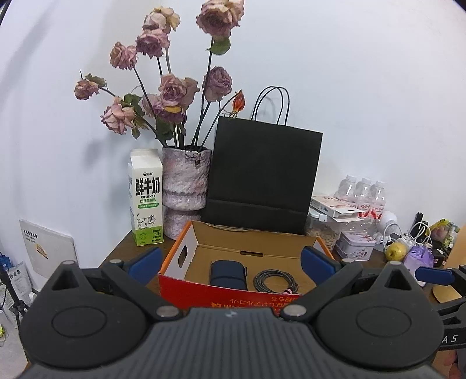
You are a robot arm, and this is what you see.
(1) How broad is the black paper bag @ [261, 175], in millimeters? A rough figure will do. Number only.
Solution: 253
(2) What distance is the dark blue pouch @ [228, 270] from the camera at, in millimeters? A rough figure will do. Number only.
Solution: 419
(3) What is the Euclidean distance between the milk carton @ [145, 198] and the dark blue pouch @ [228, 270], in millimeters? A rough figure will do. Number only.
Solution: 247
